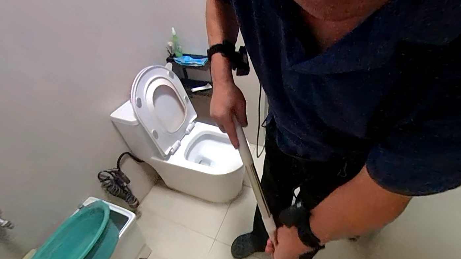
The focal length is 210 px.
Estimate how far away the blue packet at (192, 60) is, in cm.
134.1
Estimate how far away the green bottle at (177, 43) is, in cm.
137.0
